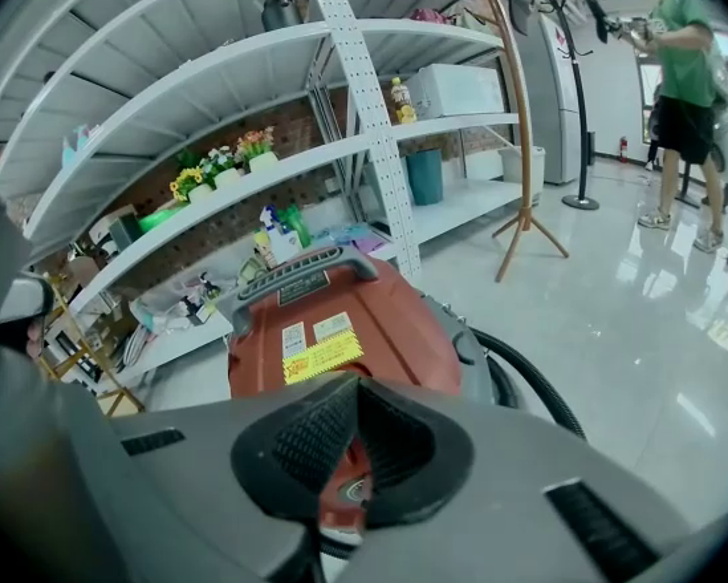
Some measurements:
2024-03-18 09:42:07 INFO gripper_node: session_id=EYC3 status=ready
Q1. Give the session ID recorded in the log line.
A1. The session ID is EYC3.

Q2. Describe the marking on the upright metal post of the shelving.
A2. Rows of small holes

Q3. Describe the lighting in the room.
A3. Bright, with reflections on the floor

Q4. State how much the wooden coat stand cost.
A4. The photo can't show what the stand cost, so I can't tell.

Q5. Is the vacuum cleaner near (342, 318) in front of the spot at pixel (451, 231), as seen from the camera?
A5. Yes.

